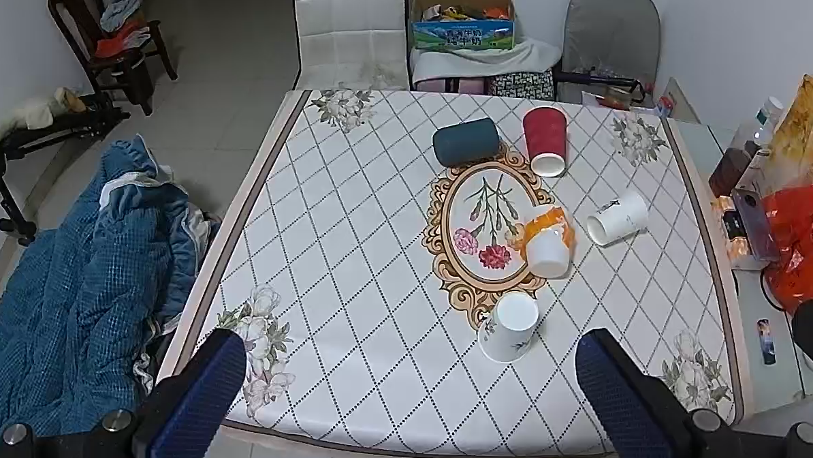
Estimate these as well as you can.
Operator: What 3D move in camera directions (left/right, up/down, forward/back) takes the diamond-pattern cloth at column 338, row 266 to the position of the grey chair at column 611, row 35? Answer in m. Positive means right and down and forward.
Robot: +0.855, -0.733, +0.698
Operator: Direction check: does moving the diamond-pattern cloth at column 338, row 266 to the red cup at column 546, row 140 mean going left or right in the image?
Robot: right
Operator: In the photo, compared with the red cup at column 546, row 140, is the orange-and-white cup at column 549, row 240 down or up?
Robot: down
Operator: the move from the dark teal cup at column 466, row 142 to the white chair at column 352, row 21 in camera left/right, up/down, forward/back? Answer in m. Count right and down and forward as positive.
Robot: -0.294, -0.551, +0.658
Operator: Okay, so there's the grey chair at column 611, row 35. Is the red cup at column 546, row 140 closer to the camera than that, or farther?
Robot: closer
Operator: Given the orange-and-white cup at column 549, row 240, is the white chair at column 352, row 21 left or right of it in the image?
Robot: left
